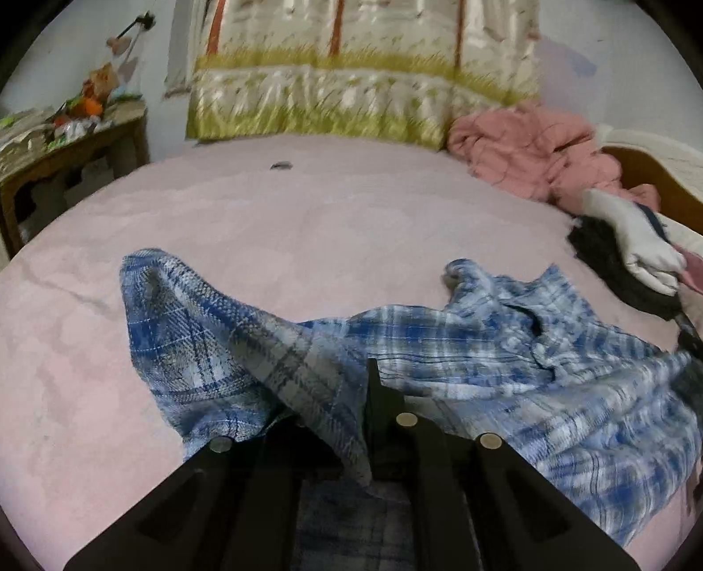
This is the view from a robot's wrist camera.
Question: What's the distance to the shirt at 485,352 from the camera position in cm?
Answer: From where the picture was taken, the shirt at 485,352 is about 19.8 cm away.

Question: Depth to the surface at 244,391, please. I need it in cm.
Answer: The camera sees the surface at 244,391 at a depth of 9.0 cm.

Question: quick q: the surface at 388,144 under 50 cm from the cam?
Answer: no

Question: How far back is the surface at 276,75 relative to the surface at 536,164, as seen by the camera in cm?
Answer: Along the viewing axis, the surface at 276,75 lies beyond the surface at 536,164 by 15.6 cm.

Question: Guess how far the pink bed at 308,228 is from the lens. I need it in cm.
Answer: The pink bed at 308,228 has a depth from the camera of 35.8 cm.

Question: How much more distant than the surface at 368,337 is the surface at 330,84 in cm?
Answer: Depth-wise, the surface at 330,84 exceeds the surface at 368,337 by 72.0 cm.

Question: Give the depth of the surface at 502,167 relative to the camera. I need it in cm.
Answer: Measured from the camera, the surface at 502,167 is 76.9 cm away.

